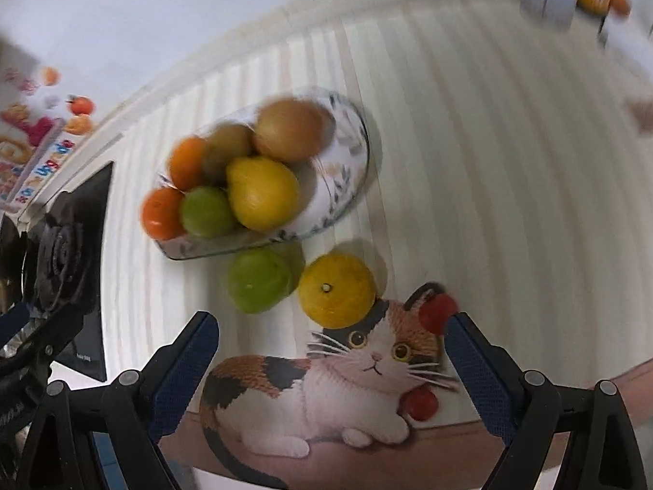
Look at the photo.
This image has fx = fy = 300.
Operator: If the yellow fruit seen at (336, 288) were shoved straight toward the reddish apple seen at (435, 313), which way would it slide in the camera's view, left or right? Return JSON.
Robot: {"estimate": "right"}
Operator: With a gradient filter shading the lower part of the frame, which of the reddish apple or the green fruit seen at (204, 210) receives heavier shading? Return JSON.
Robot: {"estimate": "the reddish apple"}
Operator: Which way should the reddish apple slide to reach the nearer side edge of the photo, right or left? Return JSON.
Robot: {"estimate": "right"}
